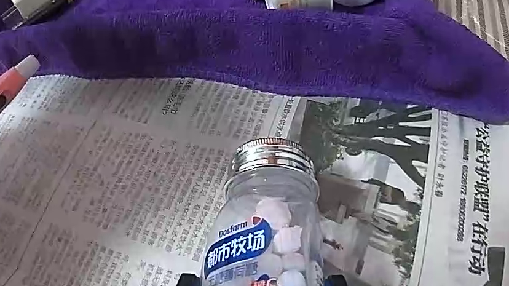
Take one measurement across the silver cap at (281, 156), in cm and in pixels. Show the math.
Physical size ≈ 2.6 cm
Endpoints: (233, 155), (310, 158)
Apparent size = sqrt((310 - 233)^2 + (158 - 155)^2) = 77 px
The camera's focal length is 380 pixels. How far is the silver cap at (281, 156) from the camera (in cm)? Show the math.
Distance = focal length * physical size / apparent size = 380 * 2.6 / 77 = 12.8 cm
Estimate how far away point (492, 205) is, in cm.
13.2
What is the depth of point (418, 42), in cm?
14.0
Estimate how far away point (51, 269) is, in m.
0.14
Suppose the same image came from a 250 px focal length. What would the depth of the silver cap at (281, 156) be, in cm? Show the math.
Distance = focal length * physical size / apparent size = 250 * 2.6 / 77 = 8.4 cm
